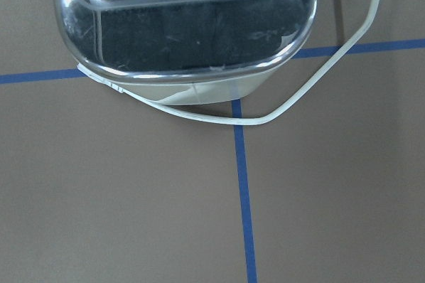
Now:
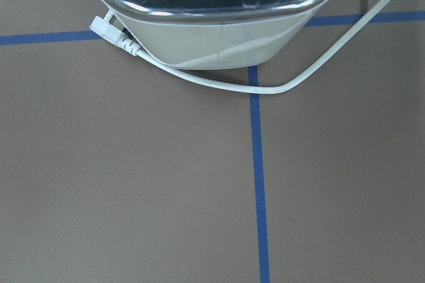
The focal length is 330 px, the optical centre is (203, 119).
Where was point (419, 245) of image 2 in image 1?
[402, 268]
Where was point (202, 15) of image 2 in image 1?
[173, 76]
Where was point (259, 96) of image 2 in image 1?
[243, 127]
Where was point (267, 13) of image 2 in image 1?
[234, 72]
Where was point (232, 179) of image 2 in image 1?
[218, 209]
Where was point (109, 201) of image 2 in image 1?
[99, 233]
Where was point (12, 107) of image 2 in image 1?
[4, 144]
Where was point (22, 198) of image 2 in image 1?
[15, 233]
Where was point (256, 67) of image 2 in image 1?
[240, 100]
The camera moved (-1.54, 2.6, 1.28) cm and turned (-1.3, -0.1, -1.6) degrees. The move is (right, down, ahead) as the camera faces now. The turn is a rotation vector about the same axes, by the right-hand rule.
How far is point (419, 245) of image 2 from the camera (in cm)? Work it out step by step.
In image 1: (402, 268)
Lens distortion: small
With the camera's turn undone = (402, 268) rotated by (1.3, 0.1, 1.6) degrees = (397, 265)
Shift in x = 397 − 419 = -22 px
Pixels from centre = 397 − 203 = 194 px
Depth = (focal length × move right − pixels from centre × move ahead) ÷ shift = (330 × (-1.54) − 194 × 1.28) ÷ (-22) = (-508.2 − 248.32) ÷ (-22) = -756.52 ÷ (-22) = 34.4 cm
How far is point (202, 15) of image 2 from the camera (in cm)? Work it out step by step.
In image 1: (173, 76)
Lens distortion: small
With the camera's turn undone = (173, 76) rotated by (1.3, 0.1, 1.6) degrees = (175, 68)
Shift in y = 68 − 15 = 53 px
Pixels from centre = 68 − 119 = -51 px
Depth = (focal length × move down − pixels from centre × move ahead) ÷ shift = (330 × 2.6 − (-51) × 1.28) ÷ 53 = (858 − (-65.28)) ÷ 53 = 923.28 ÷ 53 = 17.4 cm
